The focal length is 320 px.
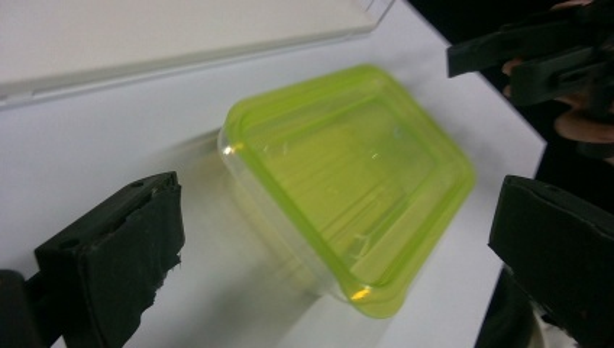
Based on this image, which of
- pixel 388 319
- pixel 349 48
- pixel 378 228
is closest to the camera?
pixel 388 319

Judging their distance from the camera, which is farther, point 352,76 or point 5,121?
point 352,76

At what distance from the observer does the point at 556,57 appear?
0.555 ft

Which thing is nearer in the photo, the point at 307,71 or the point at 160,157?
the point at 160,157

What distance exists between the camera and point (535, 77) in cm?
16.8

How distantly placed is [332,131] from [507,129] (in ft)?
0.973

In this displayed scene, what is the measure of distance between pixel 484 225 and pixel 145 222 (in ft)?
0.910

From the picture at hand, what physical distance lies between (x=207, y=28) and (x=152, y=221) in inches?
7.39

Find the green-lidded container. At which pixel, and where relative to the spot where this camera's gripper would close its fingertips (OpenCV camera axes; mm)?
[348, 180], offset (19, -3, 109)

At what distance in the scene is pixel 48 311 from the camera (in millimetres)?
56

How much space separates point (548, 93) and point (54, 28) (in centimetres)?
26.7

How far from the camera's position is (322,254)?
12.3 centimetres

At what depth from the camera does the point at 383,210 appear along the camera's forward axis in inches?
8.74

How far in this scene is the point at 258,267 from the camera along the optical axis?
0.160m

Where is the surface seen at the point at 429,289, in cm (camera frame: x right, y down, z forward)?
(8.0, 7.5, 20.4)

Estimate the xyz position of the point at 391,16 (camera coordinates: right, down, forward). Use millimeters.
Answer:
(118, -219, 436)

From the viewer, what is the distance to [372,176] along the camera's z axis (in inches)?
9.35

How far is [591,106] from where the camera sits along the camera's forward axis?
220mm
